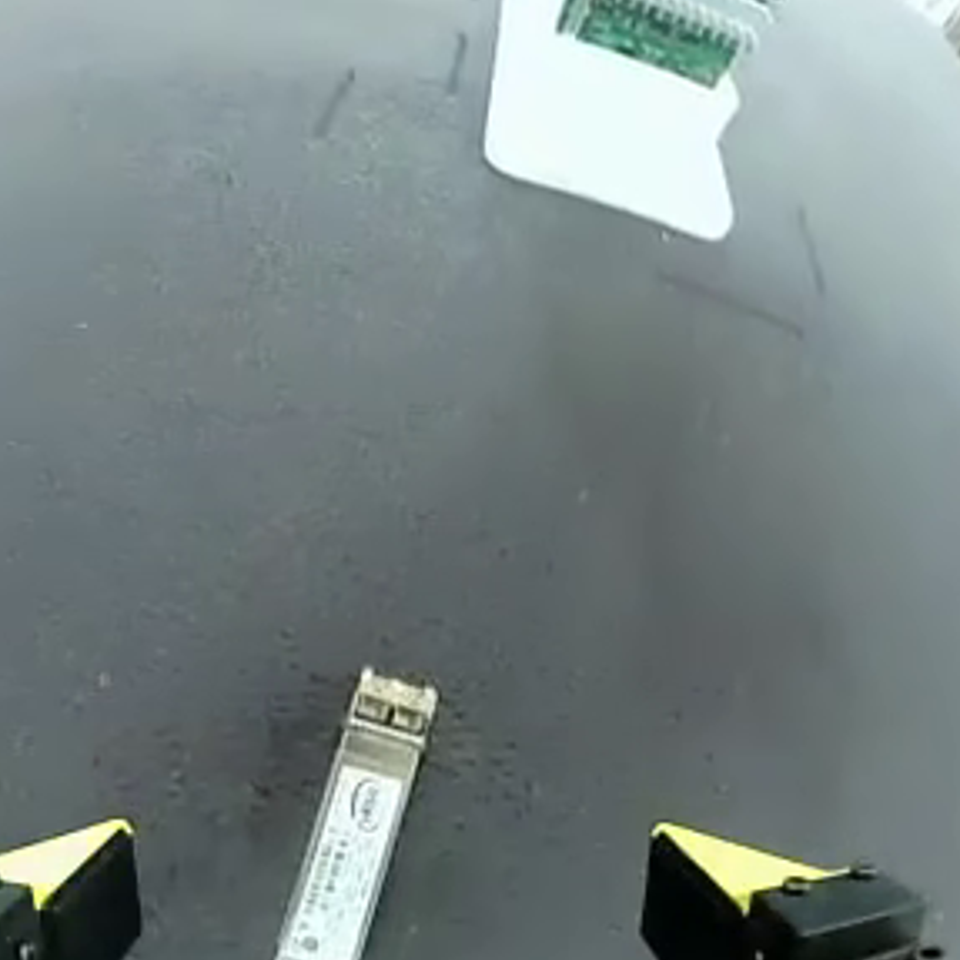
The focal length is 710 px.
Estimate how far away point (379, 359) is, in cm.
15.1
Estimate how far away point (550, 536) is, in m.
0.14
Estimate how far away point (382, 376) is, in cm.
15.0
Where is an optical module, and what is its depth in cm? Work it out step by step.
Position in the image: (362, 831)
Opposite edges: (316, 820), (396, 844)
Size in pixels = √((396 − 316)² + (844 − 820)²) = 84 px
Actual size ≈ 1.4 cm
Distance from the camera = focal length × actual size / size in pixels = 710 × 1.4 / 84 = 11.8 cm
